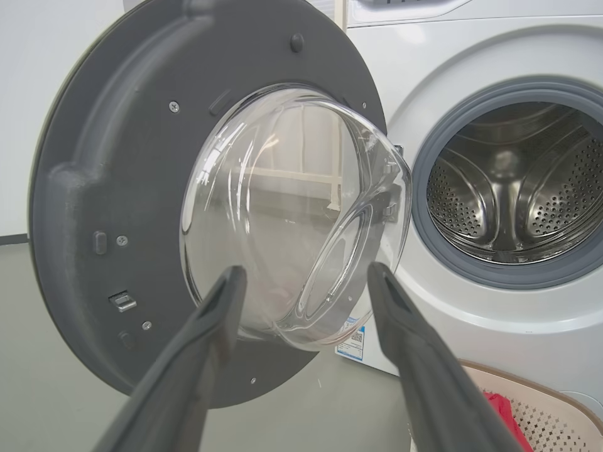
more distant: the washing machine at [543, 333] or the steel drum at [517, 188]: The steel drum.
pixel [159, 342] range from camera: 26.2 cm.
the cream basket at [549, 408]/pixel [184, 119] closer to camera: Pixel [184, 119].
farthest of pixel [529, 29] and pixel [461, 379]: Pixel [529, 29].
pixel [568, 70] distance to camera: 37.5 cm.
sensor-to-pixel [202, 134] distance: 24.5 cm.
pixel [440, 102] depth value: 46.9 cm.
